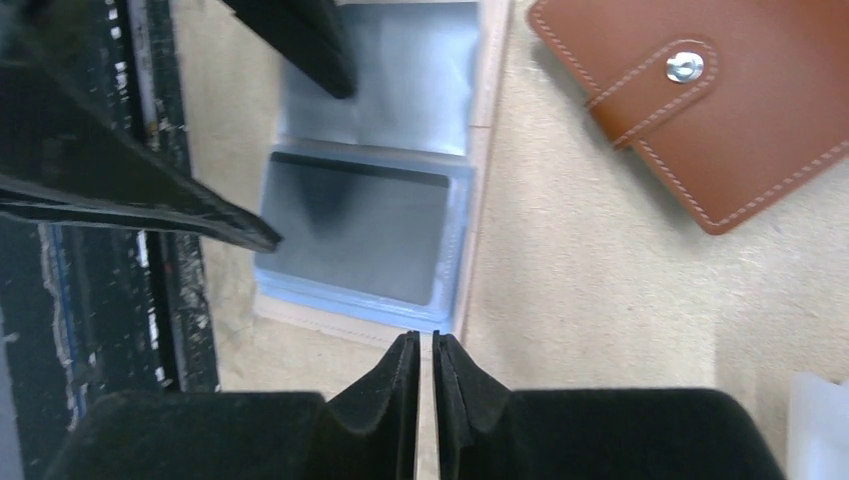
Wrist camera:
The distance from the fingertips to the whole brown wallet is 120 millimetres.
